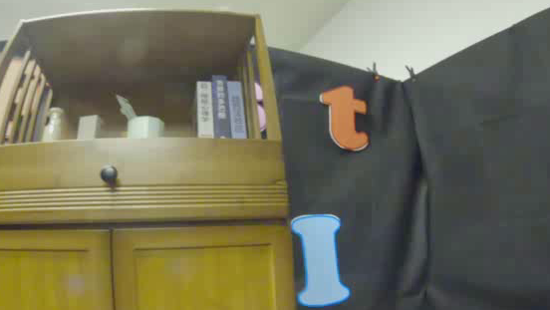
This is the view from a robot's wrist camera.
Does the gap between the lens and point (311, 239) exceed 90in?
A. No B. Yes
A
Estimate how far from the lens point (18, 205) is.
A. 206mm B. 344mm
B
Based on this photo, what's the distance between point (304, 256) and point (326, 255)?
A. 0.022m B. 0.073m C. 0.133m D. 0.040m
B
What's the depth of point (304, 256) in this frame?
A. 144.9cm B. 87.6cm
B
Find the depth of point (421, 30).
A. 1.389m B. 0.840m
A
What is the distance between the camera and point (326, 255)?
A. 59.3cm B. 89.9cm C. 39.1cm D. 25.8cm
B
